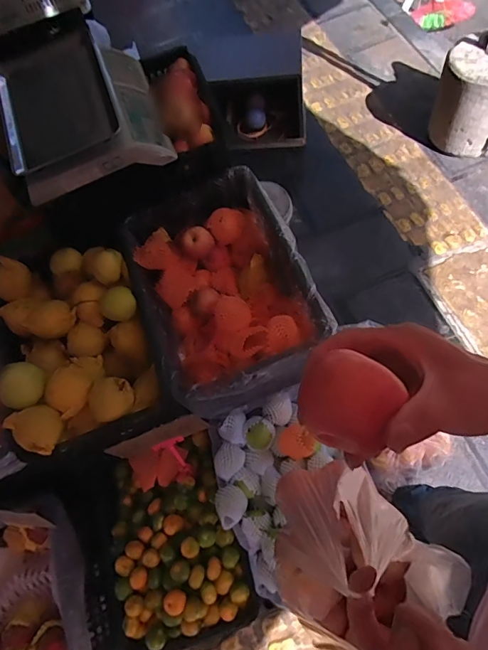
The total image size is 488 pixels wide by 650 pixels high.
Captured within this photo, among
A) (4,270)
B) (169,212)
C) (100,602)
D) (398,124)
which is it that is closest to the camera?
(4,270)

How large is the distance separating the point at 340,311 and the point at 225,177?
703mm

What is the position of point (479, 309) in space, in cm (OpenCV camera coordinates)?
(82.1, -5.3, 148.2)

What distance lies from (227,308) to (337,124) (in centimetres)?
144.8

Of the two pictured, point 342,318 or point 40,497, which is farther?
point 342,318

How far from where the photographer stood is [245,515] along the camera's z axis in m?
1.05

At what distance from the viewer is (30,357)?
3.232ft

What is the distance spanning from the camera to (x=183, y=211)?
110.3 centimetres

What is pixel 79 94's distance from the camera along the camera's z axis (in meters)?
0.92

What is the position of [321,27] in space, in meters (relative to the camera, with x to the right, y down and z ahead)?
(0.430, -1.642, 2.348)

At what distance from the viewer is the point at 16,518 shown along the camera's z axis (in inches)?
45.04

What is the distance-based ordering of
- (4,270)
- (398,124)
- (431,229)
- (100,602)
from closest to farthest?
(4,270), (100,602), (431,229), (398,124)

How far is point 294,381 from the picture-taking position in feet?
3.62

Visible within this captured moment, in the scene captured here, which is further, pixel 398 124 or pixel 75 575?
pixel 398 124

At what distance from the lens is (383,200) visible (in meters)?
1.76

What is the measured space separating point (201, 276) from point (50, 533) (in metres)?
0.82

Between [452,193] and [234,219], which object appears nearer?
[234,219]

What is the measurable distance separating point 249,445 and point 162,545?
12.64 inches

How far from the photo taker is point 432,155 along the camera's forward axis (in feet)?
6.04

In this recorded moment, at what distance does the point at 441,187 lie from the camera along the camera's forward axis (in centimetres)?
175.4

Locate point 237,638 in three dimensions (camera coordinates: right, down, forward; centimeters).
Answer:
(-2.0, 91.4, 124.2)

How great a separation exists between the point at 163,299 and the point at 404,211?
1169mm

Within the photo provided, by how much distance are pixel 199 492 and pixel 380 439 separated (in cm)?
98.6
